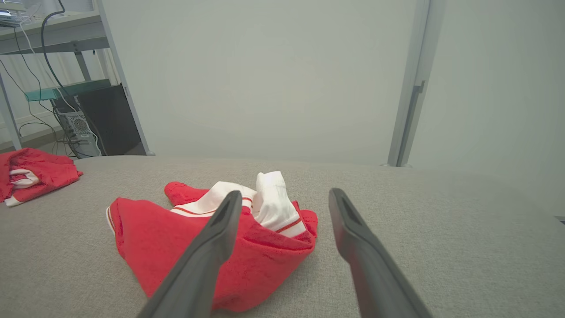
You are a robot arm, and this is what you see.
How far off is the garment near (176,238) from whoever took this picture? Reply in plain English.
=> Roughly 7.2 inches from the viewpoint.
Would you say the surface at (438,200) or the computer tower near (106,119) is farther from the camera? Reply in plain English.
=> The computer tower near (106,119) is further away.
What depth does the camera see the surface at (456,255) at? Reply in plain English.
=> The camera is 9.4 inches from the surface at (456,255).
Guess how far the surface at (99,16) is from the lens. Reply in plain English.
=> Approximately 27.7 inches.
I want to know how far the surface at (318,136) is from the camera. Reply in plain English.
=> The depth is 29.7 inches.
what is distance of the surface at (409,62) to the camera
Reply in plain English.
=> Around 23.7 inches.
